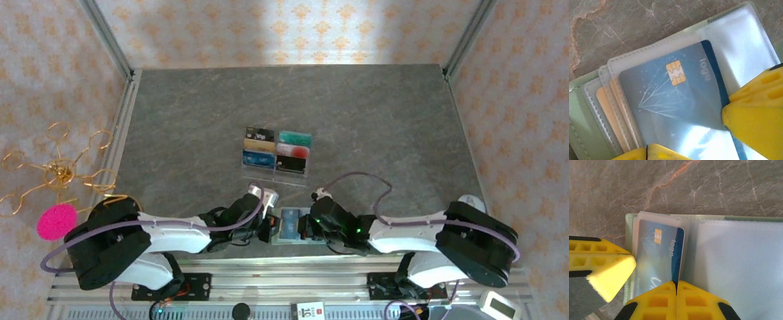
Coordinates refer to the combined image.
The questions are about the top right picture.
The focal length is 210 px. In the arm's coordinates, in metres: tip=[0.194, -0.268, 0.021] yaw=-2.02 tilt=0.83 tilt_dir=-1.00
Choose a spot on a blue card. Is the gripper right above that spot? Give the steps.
Blue card: pixel (677, 105)
Where the gripper would land: (637, 154)
Error right in the image ≈ 0.013 m
Error up in the image ≈ 0.023 m
Image right, in the arm's axes = (cos(yaw), sin(yaw)) = (cos(-2.02), sin(-2.02)) = (-0.434, -0.901)
Image up, in the arm's axes = (-sin(yaw), cos(yaw)) = (0.901, -0.434)
Move = error right · image right + error up · image up = 0.013 · (-0.434, -0.901) + 0.023 · (0.901, -0.434) = (0.015, -0.022) m
New position = tip + move = (0.194, -0.268) + (0.015, -0.022) = (0.209, -0.290) m
Length of the move = √(0.015² + (-0.022)²) = 0.027 m
Lined up (within 0.02 m)? 0.027 ≥ 0.02, so no
